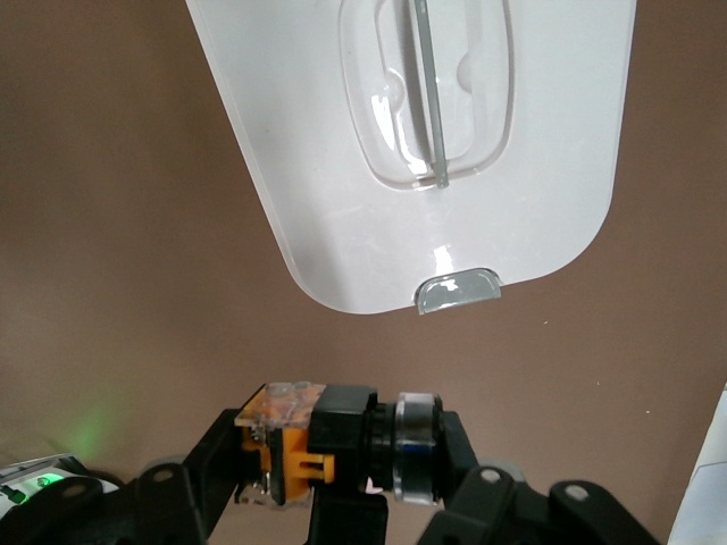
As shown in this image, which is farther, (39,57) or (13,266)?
(13,266)

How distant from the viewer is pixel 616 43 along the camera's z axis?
0.24 m

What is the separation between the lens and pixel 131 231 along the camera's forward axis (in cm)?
45.3

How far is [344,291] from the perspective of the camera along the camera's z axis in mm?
328

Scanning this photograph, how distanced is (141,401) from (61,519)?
0.56 metres

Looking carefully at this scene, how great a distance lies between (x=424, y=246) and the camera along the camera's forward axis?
311mm

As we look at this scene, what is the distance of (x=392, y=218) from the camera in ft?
0.98

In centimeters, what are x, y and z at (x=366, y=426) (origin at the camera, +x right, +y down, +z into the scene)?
(0.0, 4.6, 13.6)

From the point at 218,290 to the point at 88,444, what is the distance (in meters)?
0.35

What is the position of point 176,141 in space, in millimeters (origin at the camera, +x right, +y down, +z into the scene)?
(-177, -127, 408)

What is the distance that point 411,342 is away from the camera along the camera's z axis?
568 mm

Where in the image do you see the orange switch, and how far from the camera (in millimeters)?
(297, 452), 130 millimeters

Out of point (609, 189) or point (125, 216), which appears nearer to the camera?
point (609, 189)

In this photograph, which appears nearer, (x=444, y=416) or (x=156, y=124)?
(x=444, y=416)

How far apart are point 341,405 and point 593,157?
0.24 metres

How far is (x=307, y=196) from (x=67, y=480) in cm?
21.1

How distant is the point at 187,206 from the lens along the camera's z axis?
443mm

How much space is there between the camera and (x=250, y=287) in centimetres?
50.2
